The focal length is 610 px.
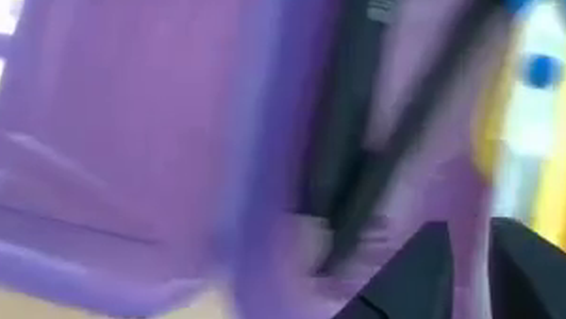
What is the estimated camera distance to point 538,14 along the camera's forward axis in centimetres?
17.8

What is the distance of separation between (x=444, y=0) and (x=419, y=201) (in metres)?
0.071

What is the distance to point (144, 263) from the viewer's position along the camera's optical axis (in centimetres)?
22.7

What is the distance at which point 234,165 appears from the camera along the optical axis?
0.221 meters

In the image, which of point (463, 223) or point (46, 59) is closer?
point (463, 223)

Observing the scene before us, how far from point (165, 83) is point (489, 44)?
4.59 inches

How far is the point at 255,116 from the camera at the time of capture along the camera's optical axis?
221mm

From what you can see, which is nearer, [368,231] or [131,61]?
[368,231]

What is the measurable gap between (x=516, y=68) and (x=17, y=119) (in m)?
0.180

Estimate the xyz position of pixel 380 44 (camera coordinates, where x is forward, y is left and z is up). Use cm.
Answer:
(20.8, -3.4, 4.0)

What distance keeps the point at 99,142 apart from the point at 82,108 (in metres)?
0.014

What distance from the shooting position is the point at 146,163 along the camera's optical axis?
0.230 meters

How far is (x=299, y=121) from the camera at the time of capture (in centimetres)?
21.4

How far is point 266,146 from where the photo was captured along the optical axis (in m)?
0.217

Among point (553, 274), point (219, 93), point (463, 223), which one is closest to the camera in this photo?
point (553, 274)

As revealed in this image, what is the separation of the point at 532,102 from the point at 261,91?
3.72 inches

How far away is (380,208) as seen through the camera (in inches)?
8.09

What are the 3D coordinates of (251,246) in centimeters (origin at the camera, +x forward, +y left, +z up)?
(21.7, 1.0, -3.0)

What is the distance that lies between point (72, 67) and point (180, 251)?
8.0 centimetres

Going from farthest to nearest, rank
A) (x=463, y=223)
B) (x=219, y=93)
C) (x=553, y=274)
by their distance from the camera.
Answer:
(x=219, y=93) → (x=463, y=223) → (x=553, y=274)

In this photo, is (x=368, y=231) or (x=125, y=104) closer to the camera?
(x=368, y=231)

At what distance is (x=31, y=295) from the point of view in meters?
0.237

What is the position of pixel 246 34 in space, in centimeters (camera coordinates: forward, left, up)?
(22.4, 1.2, 4.5)
